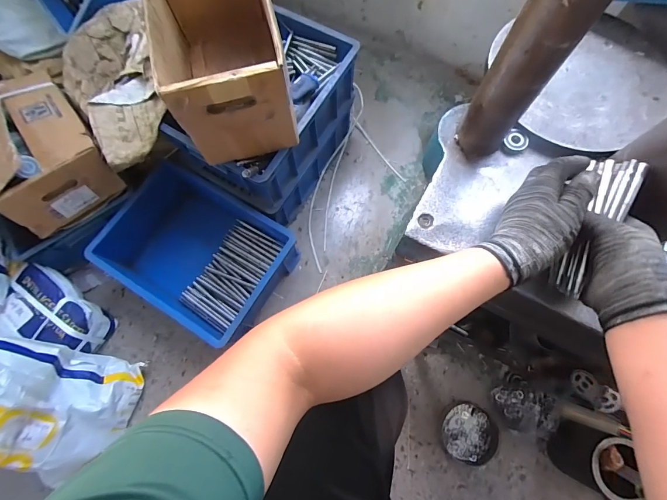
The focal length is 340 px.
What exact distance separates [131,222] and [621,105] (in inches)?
38.34

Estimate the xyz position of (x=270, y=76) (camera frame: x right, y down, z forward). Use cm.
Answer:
(-9.3, -25.7, 50.6)

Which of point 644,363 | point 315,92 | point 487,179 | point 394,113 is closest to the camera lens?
point 644,363

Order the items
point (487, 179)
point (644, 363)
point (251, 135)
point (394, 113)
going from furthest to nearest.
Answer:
point (394, 113)
point (251, 135)
point (487, 179)
point (644, 363)

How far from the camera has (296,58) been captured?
0.81 m

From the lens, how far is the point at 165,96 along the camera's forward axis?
1.616 feet

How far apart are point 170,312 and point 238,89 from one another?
53.2cm

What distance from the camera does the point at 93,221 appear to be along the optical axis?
31.92 inches

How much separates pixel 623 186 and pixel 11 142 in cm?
101.5

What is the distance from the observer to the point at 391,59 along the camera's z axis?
1087 mm

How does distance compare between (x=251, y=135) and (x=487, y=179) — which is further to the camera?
(x=251, y=135)

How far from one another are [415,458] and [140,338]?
717mm

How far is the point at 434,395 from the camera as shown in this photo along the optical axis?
2.640 feet

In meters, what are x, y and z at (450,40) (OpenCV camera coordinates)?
(0.350, -0.628, 1.022)

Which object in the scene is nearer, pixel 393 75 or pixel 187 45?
pixel 187 45

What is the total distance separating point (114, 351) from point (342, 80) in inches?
33.40

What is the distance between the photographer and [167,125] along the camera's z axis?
2.305 feet

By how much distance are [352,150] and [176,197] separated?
498mm

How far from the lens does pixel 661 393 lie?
0.979 ft

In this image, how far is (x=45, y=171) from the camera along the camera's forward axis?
0.68 meters

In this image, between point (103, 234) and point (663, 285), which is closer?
point (663, 285)

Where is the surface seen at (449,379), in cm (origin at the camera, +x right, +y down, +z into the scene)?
(27.8, 30.9, 81.5)

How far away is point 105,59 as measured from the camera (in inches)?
31.39
